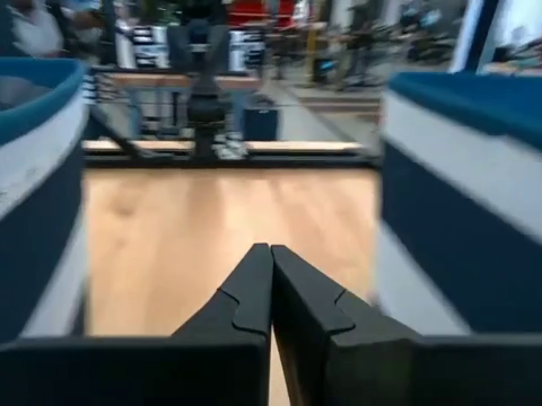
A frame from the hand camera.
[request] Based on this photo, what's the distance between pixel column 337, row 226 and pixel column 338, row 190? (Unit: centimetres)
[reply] 14.9 cm
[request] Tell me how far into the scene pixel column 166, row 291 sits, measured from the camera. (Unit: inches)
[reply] Around 16.6 in.
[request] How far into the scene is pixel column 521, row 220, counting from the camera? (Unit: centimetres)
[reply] It's 14.4 cm away.
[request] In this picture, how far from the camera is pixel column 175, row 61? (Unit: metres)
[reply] I'd say 0.476 m.
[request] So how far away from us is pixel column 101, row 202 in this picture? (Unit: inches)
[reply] Maybe 24.2 in.
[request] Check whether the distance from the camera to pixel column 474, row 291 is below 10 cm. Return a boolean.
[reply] false
